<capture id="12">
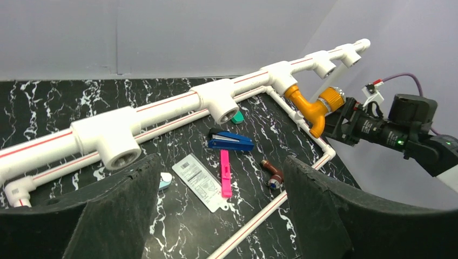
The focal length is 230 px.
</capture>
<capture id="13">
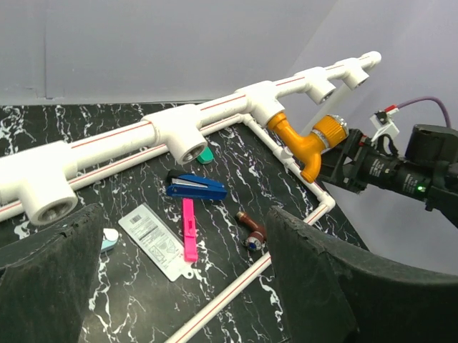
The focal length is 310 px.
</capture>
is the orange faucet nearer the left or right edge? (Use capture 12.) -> right
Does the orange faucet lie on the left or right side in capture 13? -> right
